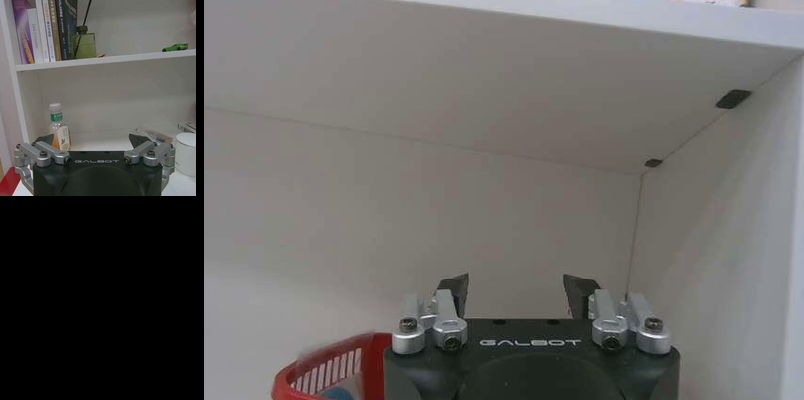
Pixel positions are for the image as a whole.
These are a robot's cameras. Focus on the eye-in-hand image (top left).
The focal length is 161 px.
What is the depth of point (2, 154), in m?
0.820
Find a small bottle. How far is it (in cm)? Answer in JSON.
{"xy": [57, 131], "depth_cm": 54.3}
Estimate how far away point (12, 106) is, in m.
0.768
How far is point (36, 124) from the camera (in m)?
0.640
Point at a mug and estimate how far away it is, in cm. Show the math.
Location: (194, 153)
Edges: (193, 133), (193, 177)
Apparent size = 177 - 133 = 44 px
Physical size ≈ 12.2 cm
Depth = focal length × physical size / apparent size = 161 × 12.2 / 44 = 44.6 cm
